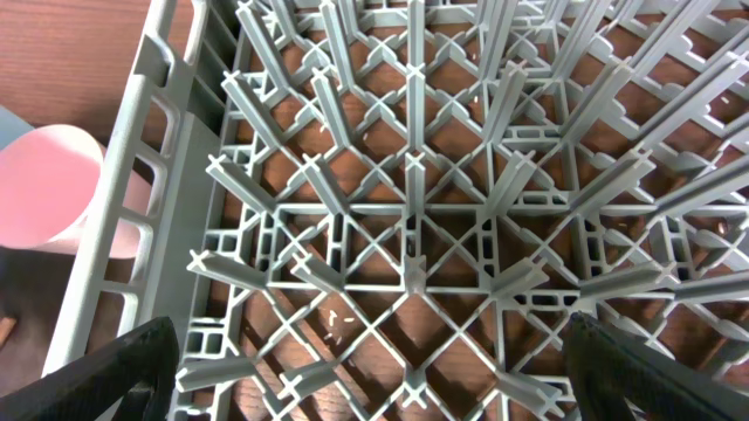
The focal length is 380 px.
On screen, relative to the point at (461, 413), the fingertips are higher.
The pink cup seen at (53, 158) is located 0.237 m from the end effector's fingertips.
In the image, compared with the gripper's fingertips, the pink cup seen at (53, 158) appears higher.
